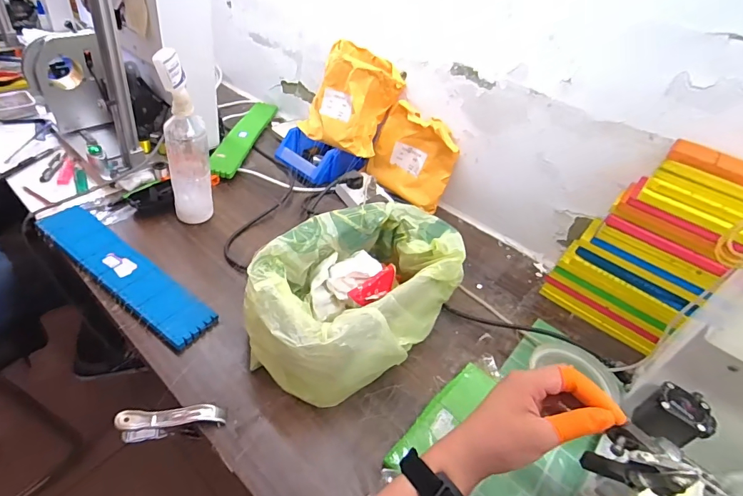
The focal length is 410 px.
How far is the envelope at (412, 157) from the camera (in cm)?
80.0
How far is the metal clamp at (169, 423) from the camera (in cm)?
46.7
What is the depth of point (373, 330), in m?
0.491
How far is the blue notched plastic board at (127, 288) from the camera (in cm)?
60.2
